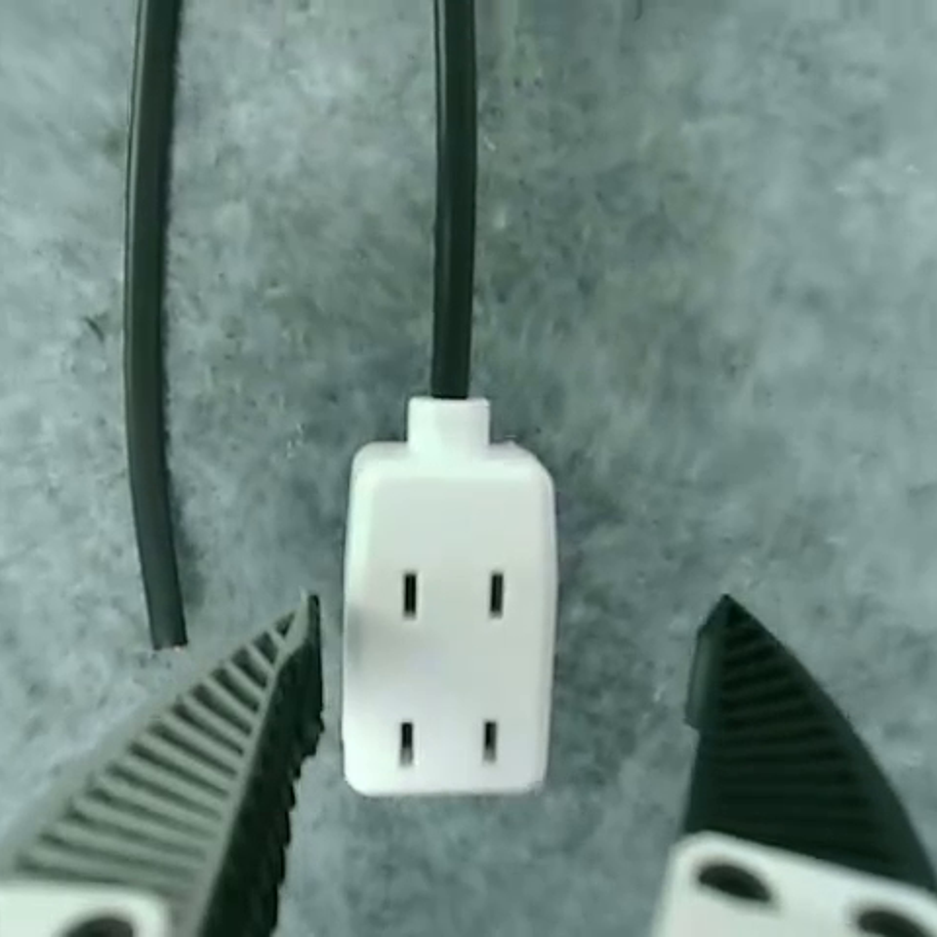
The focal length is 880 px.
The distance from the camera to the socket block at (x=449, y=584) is 12 centimetres.
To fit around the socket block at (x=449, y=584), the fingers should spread 3 centimetres.
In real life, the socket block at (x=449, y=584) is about 6 centimetres long.
